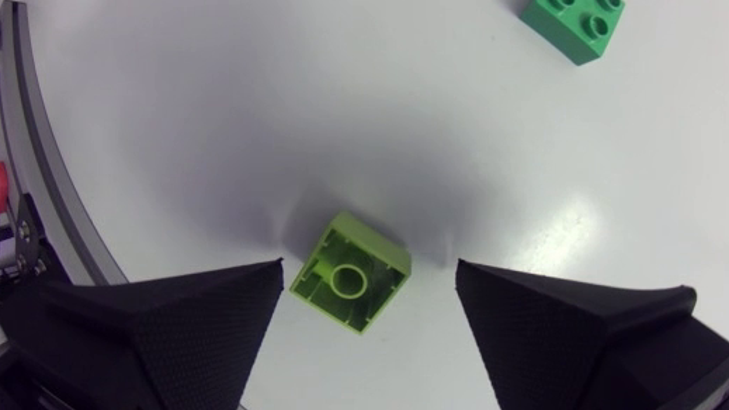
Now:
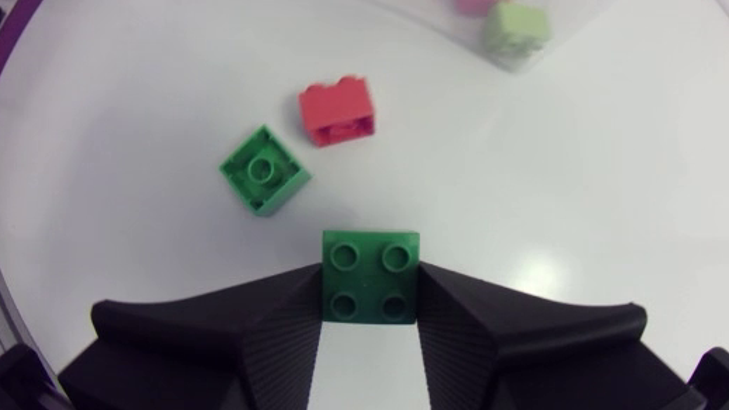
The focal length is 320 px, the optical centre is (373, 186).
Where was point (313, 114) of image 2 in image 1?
out of view
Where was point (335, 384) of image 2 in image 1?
[556, 175]
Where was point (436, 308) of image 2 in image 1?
on the gripper
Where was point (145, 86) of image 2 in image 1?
out of view
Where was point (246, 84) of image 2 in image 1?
out of view
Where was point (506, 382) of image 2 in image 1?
on the gripper
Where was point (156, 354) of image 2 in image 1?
on the gripper
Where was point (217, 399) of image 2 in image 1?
on the gripper
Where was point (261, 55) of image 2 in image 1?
out of view
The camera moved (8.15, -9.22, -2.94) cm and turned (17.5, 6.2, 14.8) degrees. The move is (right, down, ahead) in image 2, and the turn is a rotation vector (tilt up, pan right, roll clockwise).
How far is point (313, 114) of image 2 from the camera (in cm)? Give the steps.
Same point in image 1: out of view, so can't triangulate
Depth ≈ 13.7 cm
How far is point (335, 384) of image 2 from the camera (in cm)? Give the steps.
Same point in image 1: (556, 175)
Lens distortion: too large to triangulate
Depth ≈ 14.7 cm
